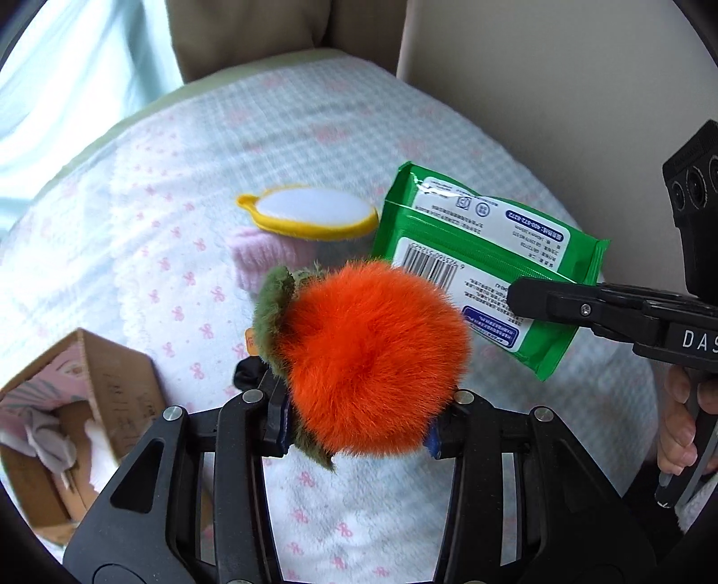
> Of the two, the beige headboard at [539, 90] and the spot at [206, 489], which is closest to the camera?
spot at [206, 489]
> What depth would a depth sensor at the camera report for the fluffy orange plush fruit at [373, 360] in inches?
2.9
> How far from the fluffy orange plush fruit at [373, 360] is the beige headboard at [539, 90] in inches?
22.1
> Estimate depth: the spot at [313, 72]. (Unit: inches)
16.3
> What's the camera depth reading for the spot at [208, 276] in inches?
9.6
